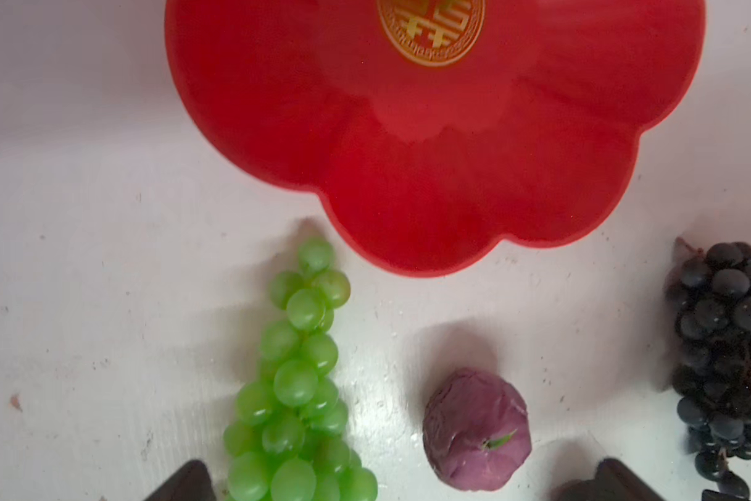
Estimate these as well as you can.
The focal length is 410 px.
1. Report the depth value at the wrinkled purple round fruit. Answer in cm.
From the lens, the wrinkled purple round fruit is about 20.8 centimetres away.
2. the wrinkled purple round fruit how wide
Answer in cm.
A grasp on the wrinkled purple round fruit requires a jaw opening of about 5.5 centimetres.
